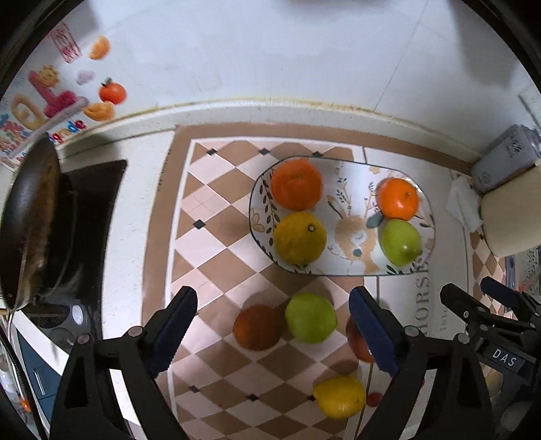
Does moving the patterned plate near (351, 210) to where the lemon is mean moving it farther from the camera or closer to the camera?
Answer: closer
In the picture, would the brown fruit near (257, 326) be moved right or left to get to the lemon?
Answer: right
Would a 40 millimetres gap between the fingers be too small for the yellow citrus?
Answer: yes
Given that the reddish fruit near (358, 342) won't move, must the brown fruit near (257, 326) go left or right to reach it?
Answer: right
Is the yellow citrus sitting left or right of the green fruit near (400, 241) in the photo?
Answer: left
